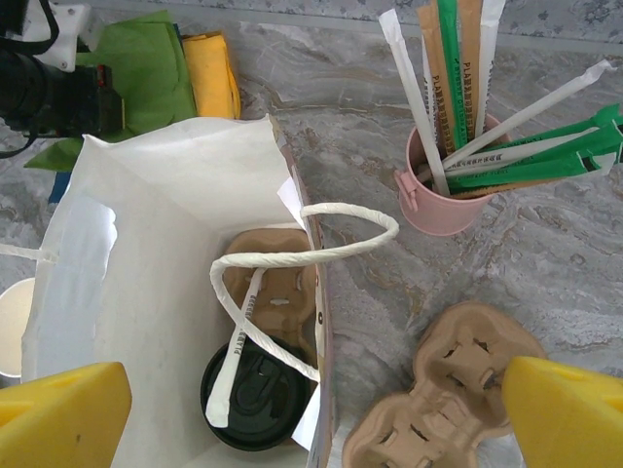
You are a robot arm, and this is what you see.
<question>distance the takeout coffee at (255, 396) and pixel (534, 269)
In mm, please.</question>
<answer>319mm</answer>
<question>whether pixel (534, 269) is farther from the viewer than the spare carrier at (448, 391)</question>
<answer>Yes</answer>
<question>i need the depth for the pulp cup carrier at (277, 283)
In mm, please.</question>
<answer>440mm</answer>
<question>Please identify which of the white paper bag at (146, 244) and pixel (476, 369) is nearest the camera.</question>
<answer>The white paper bag at (146, 244)</answer>
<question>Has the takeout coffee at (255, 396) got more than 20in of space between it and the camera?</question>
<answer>No</answer>
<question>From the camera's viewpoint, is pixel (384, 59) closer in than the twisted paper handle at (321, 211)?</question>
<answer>No</answer>
